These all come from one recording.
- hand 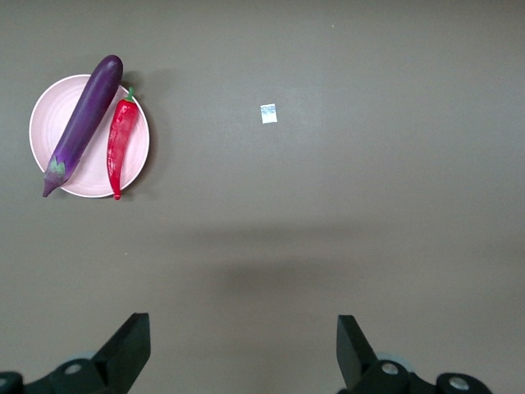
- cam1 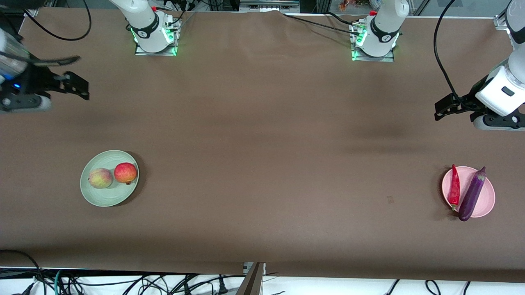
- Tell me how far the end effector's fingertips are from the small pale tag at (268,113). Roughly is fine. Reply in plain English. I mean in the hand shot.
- Distance from the fingertips to the small pale tag at (268,113): 42 centimeters.
